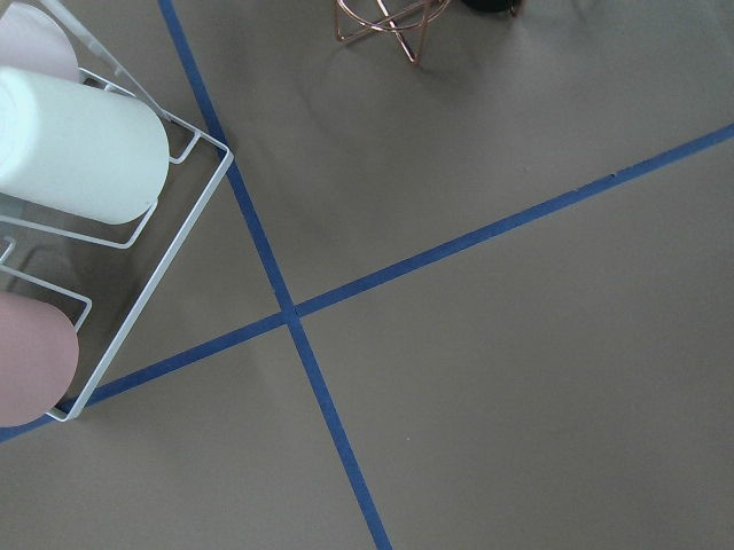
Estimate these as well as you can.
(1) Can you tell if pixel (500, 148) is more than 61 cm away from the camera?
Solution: Nope
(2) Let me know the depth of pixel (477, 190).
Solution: Depth: 40.2 cm.
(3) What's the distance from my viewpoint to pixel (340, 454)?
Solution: 38.1 cm from the camera.
